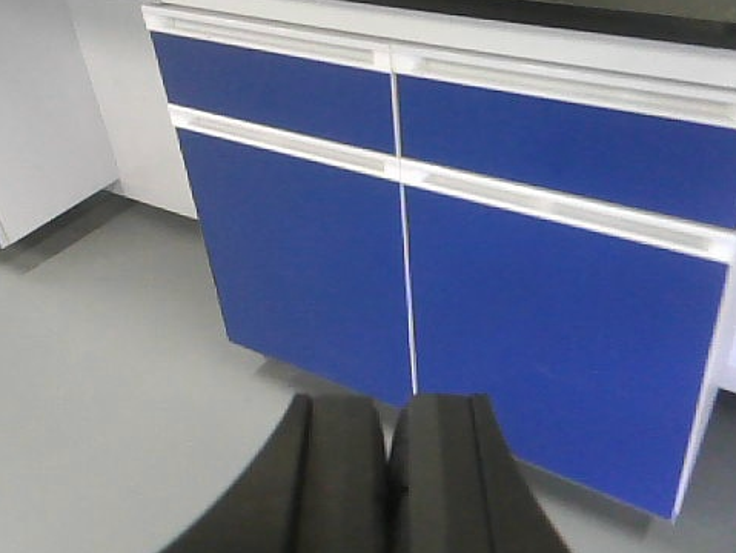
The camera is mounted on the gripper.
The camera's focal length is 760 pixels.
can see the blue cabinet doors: yes
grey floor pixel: (74, 380)
